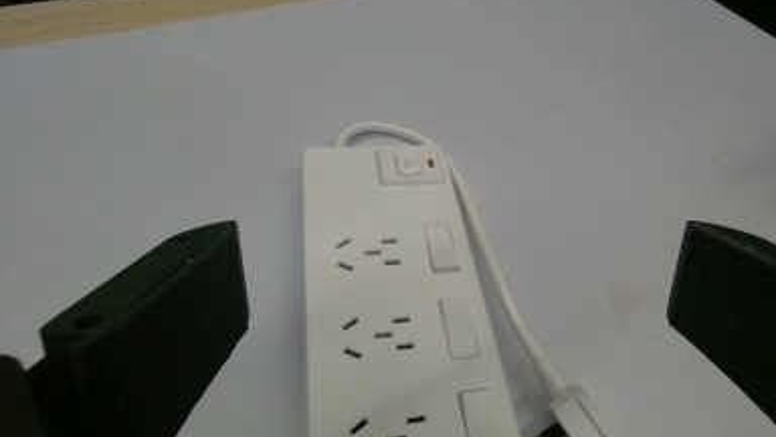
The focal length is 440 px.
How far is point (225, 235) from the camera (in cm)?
8.5
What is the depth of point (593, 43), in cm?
41.7
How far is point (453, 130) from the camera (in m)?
0.32
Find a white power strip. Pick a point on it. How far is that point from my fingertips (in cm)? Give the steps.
Where the fingertips would meet: pixel (467, 240), depth: about 11.2 cm
White power strip: pixel (411, 415), depth: about 17.9 cm
Ahead = object depth - fingertip depth = 17.9 - 11.2 = 6.7 cm
Right of the fingertips: about -1.7 cm
Down from the fingertips: about 7.3 cm
Total distance = sqrt(ahead^2 + right^2 + down^2) = sqrt(6.7^2 + (-1.7)^2 + 7.3^2) = 10.1 cm
